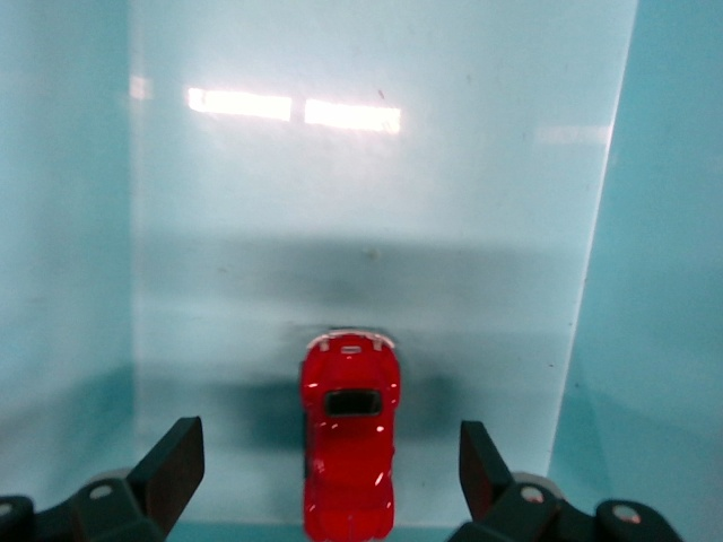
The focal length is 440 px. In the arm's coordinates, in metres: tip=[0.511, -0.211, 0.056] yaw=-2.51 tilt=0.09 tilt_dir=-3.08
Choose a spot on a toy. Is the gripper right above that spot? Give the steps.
Toy: at (327, 453)
Going straight down, the gripper lands at: (334, 408)
Gap right in the picture ~ -0.003 m
Gap up in the picture ~ -0.023 m
Picture right, in the arm's axes = (cos(yaw), sin(yaw)) = (cos(-2.51), sin(-2.51)) = (-0.807, -0.590)
Picture up, in the arm's axes = (-sin(yaw), cos(yaw)) = (0.590, -0.807)
Move = gap right * picture right + gap up * picture up = -0.003 * (-0.807, -0.590) + (-0.023) * (0.590, -0.807) = (-0.011, 0.020) m
Goal = tip + move = (0.511, -0.211) + (-0.011, 0.020) = (0.500, -0.191) m
Distance to move = sqrt((-0.011)**2 + 0.020**2) = 0.023 m
Lined up (within 0.02 m)? 0.023 >= 0.02, so no
